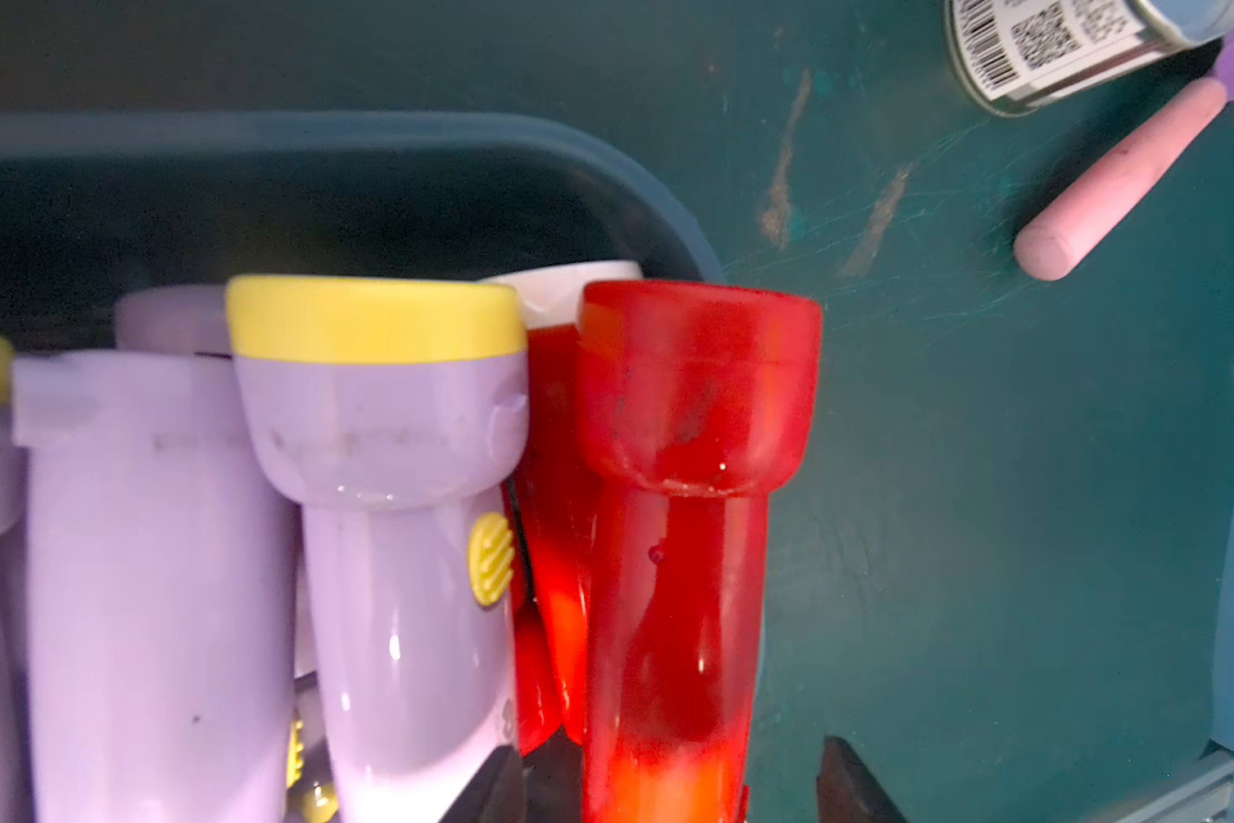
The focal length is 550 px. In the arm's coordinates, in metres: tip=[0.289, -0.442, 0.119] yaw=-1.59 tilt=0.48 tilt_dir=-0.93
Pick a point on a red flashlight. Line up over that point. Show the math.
Red flashlight: at (675, 545)
Going straight down, the gripper lands at: (654, 711)
Gap right in the image ≈ 0.004 m
Gap up in the image ≈ 0.029 m
Image right, in the arm's axes = (cos(yaw), sin(yaw)) = (cos(-1.59), sin(-1.59)) = (-0.019, -1.000)
Image up, in the arm's axes = (-sin(yaw), cos(yaw)) = (1.000, -0.019)
Move = gap right · image right + gap up · image up = 0.004 · (-0.019, -1.000) + 0.029 · (1.000, -0.019) = (0.029, -0.005) m
New position = tip + move = (0.289, -0.442) + (0.029, -0.005) = (0.318, -0.447) m
Length of the move = √(0.029² + (-0.005)²) = 0.029 m
Lined up to begin with (within 0.02 m)? 0.029 ≥ 0.02, so no
